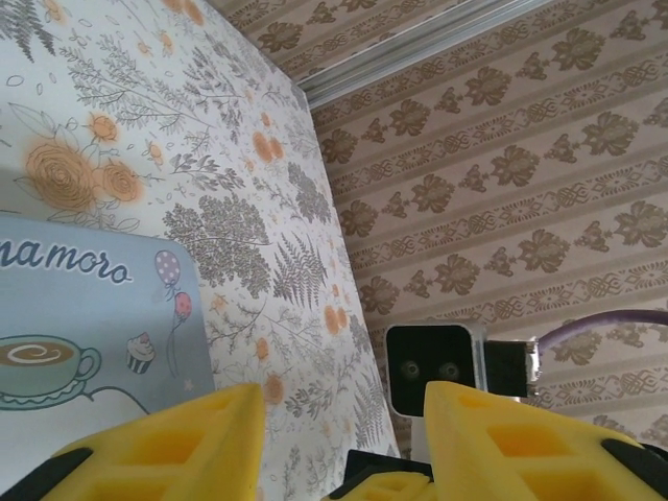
Determine the distance from the surface at [337, 436] to the surface at [333, 238]. Reply in plain English.
Answer:
Roughly 29.2 centimeters.
distance camera the surface at [214, 179]
Reply in plain English.
Answer:
Roughly 38.6 centimeters from the viewpoint.
The surface at [333, 238] is how far from the camera? Reply in plain English.
Answer:
The camera is 64.1 centimeters from the surface at [333, 238].
Find the distance between the surface at [156, 130] and the camera. Reply in plain English.
Answer:
I'd say 32.8 centimeters.
What's the range from the camera to the surface at [337, 436]? Reply in plain English.
Answer:
I'd estimate 46.3 centimeters.
I want to know how far the surface at [338, 266] is from the camera. Reply in plain English.
Answer:
Its depth is about 62.4 centimeters.
What is the distance between the camera and the surface at [159, 426]? Reply in plain English.
Answer:
7.1 centimeters or so.
